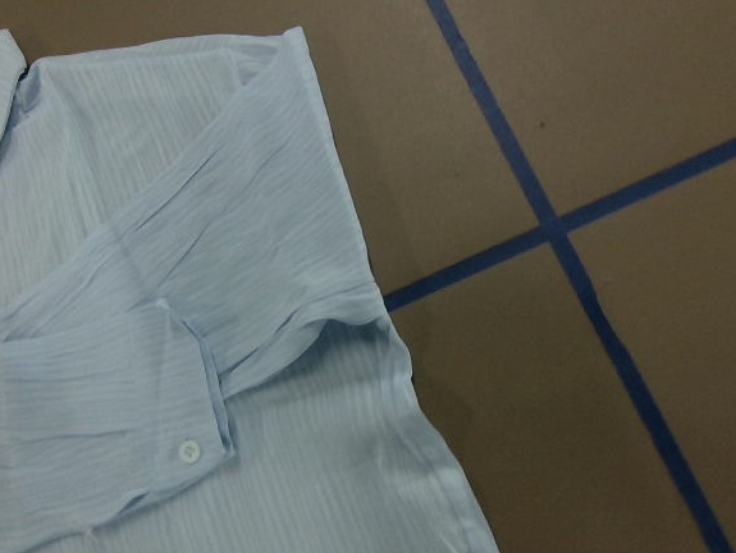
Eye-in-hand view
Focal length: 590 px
Query: What's the camera's distance to the point at (666, 435)?
1: 56.5 centimeters
2: 7.6 centimeters
3: 28.9 centimeters
4: 14.8 centimeters
Result: 3
Query: Which object lies further away from the lens, the point at (224, 184) or the point at (705, 214)?
1: the point at (224, 184)
2: the point at (705, 214)
Result: 1
Query: Depth-wise, which is further back, the point at (209, 31) or the point at (594, 273)?
1: the point at (594, 273)
2: the point at (209, 31)
Result: 2
Query: How much distance lies between the point at (224, 184) and the point at (319, 519), point to point?
1: 10.0 centimeters
2: 20.2 centimeters
Result: 2
Query: Say whether the point at (693, 383) is located less than 48 centimeters from the camera that shot this.
1: Yes
2: No
Result: 1
